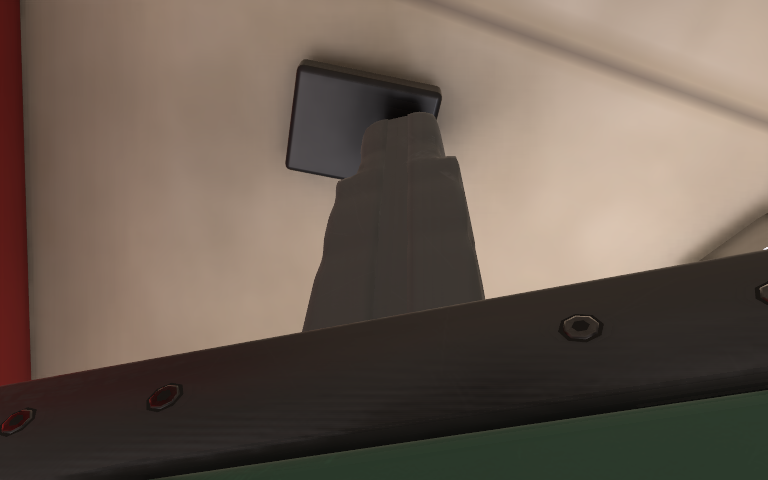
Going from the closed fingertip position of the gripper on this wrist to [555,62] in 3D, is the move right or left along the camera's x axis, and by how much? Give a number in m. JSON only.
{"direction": "right", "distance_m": 0.046}

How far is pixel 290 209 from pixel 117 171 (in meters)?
0.061

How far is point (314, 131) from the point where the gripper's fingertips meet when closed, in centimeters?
3.1

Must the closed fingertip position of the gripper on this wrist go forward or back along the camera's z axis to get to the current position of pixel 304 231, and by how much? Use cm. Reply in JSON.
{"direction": "forward", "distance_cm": 3.8}

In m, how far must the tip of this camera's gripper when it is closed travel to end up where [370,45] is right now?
0.036

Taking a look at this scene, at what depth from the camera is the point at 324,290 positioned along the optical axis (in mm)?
107

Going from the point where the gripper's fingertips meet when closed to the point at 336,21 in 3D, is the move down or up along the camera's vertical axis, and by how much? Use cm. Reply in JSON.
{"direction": "up", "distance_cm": 4.0}

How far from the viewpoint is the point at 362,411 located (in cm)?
6.5

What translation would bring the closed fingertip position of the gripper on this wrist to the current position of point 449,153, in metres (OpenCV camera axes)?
(0.015, -0.003, 0.021)

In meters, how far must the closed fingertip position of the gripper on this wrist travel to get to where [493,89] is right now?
0.036

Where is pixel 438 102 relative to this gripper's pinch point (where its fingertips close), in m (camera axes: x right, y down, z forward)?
(0.010, -0.016, 0.002)

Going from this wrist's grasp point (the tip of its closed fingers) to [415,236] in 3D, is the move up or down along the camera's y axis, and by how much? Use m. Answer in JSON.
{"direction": "down", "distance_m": 0.025}

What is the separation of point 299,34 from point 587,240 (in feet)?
0.401

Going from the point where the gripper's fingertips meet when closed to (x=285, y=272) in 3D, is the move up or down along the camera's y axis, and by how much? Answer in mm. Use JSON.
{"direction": "down", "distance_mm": 38}

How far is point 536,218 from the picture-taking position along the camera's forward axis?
21.6cm

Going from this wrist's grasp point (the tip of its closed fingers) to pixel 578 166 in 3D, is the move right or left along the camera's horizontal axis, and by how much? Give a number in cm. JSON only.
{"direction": "right", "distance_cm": 5.8}

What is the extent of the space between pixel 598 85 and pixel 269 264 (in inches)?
5.13

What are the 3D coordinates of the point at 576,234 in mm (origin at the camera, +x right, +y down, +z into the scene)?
(69, -2, 219)

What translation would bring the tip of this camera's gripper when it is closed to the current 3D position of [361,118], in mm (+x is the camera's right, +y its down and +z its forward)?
(-14, -12, 5)

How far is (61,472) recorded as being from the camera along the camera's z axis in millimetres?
68
